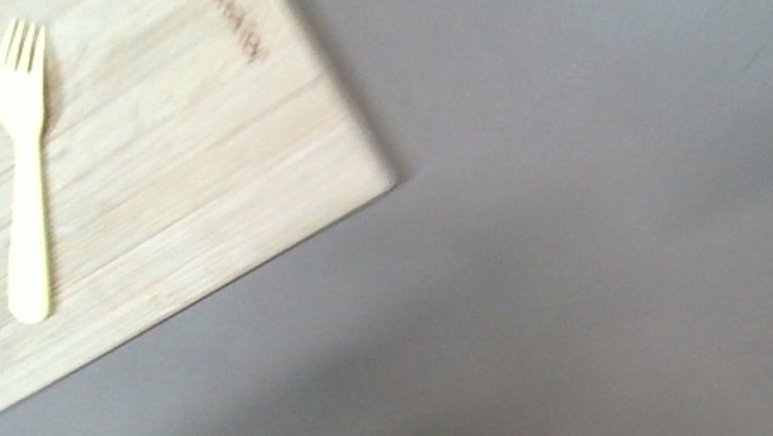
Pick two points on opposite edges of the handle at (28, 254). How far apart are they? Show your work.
True size ≈ 10.3 cm
Edges: (28, 140), (28, 323)
Size in pixels = 323 - 140 = 183 px
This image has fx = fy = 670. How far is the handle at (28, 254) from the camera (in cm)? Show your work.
Depth = focal length × true size / size in pixels = 670 × 10.3 / 183 = 37.7 cm
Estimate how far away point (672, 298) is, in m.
0.359
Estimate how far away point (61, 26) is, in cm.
32.4
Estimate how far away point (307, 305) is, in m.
0.380
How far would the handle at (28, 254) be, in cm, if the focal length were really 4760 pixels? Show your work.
Depth = focal length × true size / size in pixels = 4760 × 10.3 / 183 = 267.9 cm
